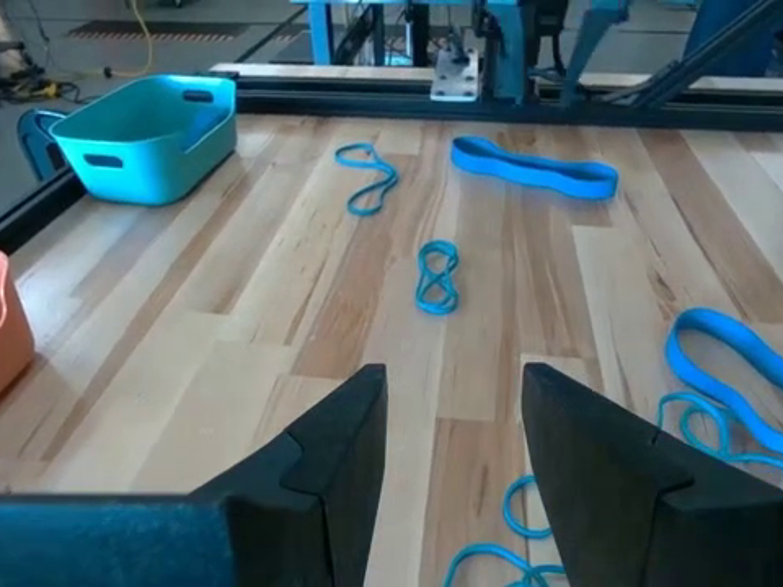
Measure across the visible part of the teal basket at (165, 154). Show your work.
Actual span ≈ 15.8 cm
Edge pixels: (81, 180), (234, 97)
Span in pixels = sqrt((234 - 81)^2 + (180 - 97)^2) = 174 px
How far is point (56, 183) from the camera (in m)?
0.43
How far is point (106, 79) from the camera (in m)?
3.31
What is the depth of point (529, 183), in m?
0.45
